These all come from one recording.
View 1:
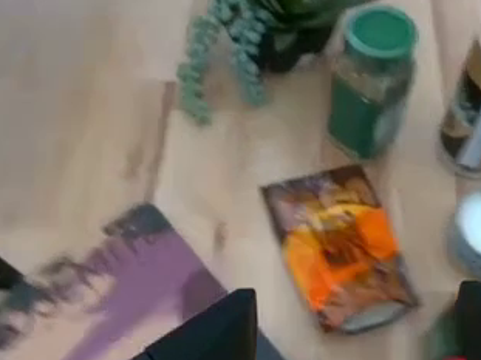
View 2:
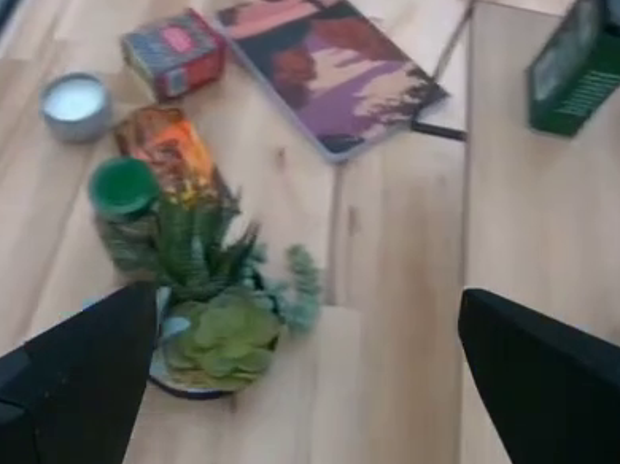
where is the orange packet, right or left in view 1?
Right
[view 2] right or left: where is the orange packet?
Left
